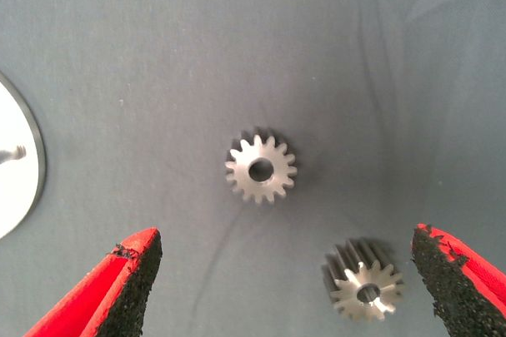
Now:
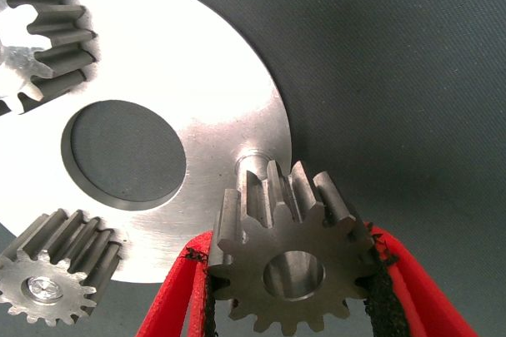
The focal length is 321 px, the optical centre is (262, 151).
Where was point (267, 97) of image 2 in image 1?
[12, 113]
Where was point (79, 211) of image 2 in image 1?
out of view
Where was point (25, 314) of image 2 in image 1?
out of view
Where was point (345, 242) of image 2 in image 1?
on the gripper
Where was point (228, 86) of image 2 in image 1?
out of view
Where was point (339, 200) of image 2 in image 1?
on the gripper
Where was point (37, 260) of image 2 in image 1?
out of view
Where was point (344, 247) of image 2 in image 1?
on the gripper
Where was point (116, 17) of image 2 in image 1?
out of view
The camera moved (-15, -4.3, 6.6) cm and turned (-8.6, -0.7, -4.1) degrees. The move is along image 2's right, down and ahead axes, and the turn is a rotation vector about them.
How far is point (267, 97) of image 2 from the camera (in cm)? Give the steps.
Match in image 1: (12, 113)
Lens distortion: small
Without the rotation = (12, 113) rotated by (8.6, 0.7, 4.1) degrees = (15, 45)
Shift in x = 15 - 267 = -252 px
Pixels from centre = 15 - 262 = -247 px
Depth = (focal length * move right - pixels from centre * move ahead) / shift = (321 * (-15) - (-247) * 6.6) / (-252) = (-4815 - (-1630.2)) / (-252) = -3184.8 / (-252) = 12.6 cm
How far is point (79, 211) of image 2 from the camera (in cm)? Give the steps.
Match in image 1: out of view, so can't triangulate
Estimated depth ≈ 14.1 cm
